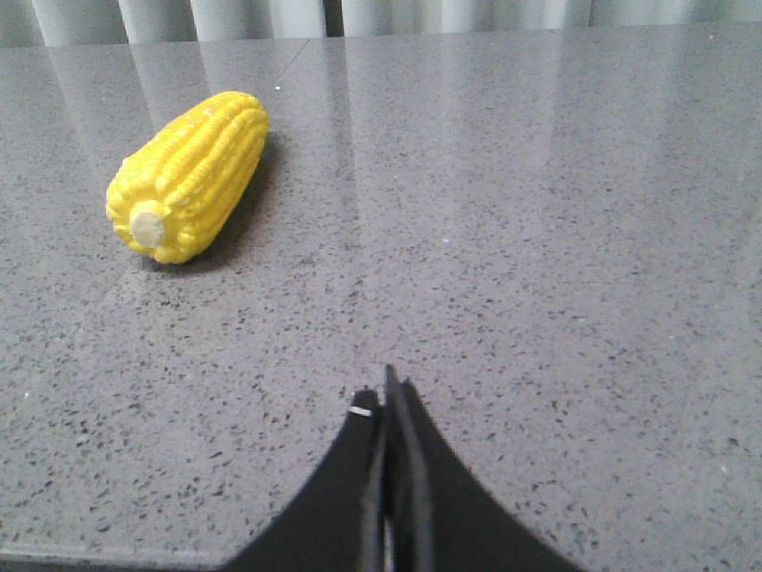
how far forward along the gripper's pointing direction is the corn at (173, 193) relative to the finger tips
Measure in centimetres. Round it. 14 cm.
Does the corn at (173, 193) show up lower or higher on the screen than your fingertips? Higher.
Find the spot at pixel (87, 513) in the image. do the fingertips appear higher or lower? Higher.
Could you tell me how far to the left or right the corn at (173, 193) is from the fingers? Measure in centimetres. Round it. Left: 9 cm.
